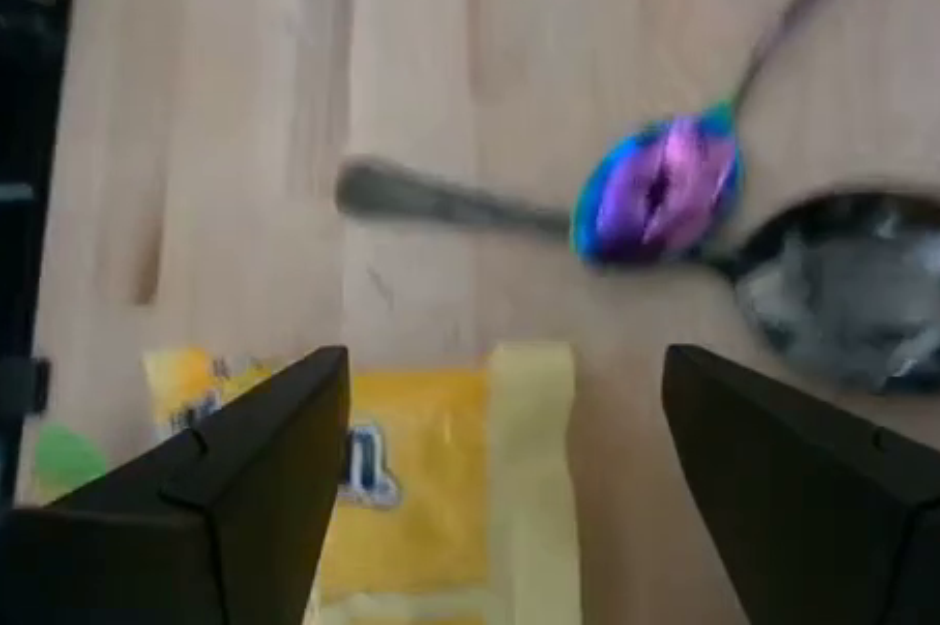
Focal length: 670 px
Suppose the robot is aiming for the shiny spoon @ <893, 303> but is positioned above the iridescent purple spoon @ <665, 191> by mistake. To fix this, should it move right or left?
right
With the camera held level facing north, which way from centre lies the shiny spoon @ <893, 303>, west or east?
east
